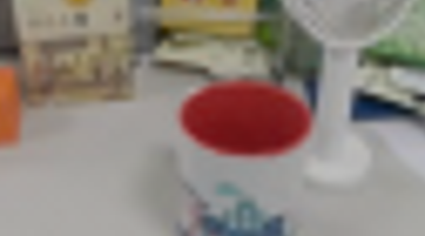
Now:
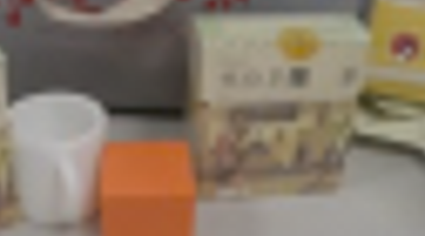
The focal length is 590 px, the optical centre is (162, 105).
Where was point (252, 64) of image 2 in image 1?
[48, 11]
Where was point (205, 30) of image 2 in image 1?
out of view
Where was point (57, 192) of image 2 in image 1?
out of view
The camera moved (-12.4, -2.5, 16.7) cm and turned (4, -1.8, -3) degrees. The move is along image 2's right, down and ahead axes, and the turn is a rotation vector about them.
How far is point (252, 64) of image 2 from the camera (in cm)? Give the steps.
Same point in image 1: (48, 11)
Lens distortion: small
Corrected for the turn = (48, 11) rotated by (-4, 1.8, 3) degrees = (72, 48)
Disparity in x = 72 − 252 = -180 px
Pixels from centre = 72 − 162 = -90 px
Depth = (focal length × move right − pixels from centre × move ahead) / disparity = (590 × (-12.4) − (-90) × 16.7) / (-180) = (-7316 − (-1503)) / (-180) = -5813 / (-180) = 32.3 cm
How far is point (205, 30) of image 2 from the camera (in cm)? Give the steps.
Same point in image 1: out of view, so can't triangulate
Depth by eye ≈ 32.2 cm
